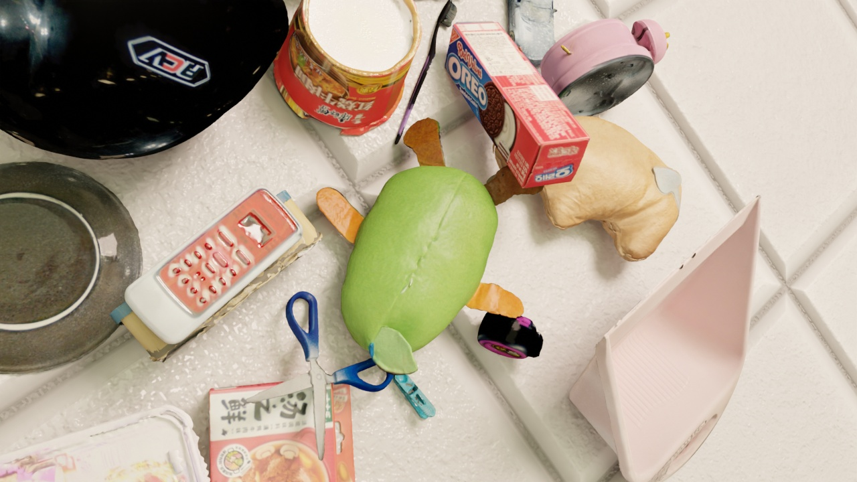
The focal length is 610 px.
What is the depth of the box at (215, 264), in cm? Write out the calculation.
Edges: (131, 335), (300, 209)
Physical size ≈ 17.8 cm
Apparent size = √((300 − 131)² + (335 − 209)²) = 211 px
Depth = focal length × physical size ÷ apparent size = 610 × 17.8 ÷ 211 = 51.5 cm
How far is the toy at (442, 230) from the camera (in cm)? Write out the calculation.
Edges: (416, 121), (416, 369)
Physical size ≈ 23.6 cm
Apparent size = 369 − 121 = 248 px
Depth = focal length × physical size ÷ apparent size = 610 × 23.6 ÷ 248 = 58.0 cm
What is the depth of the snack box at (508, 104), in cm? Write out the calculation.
Edges: (463, 22), (567, 182)
Physical size ≈ 19.0 cm
Apparent size = √((567 − 463)² + (182 − 22)²) = 191 px
Depth = focal length × physical size ÷ apparent size = 610 × 19.0 ÷ 191 = 60.7 cm
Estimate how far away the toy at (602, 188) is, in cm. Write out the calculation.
Edges: (542, 187), (659, 244)
Physical size ≈ 14.1 cm
Apparent size = √((659 − 542)² + (244 − 187)²) = 130 px
Depth = focal length × physical size ÷ apparent size = 610 × 14.1 ÷ 130 = 66.2 cm
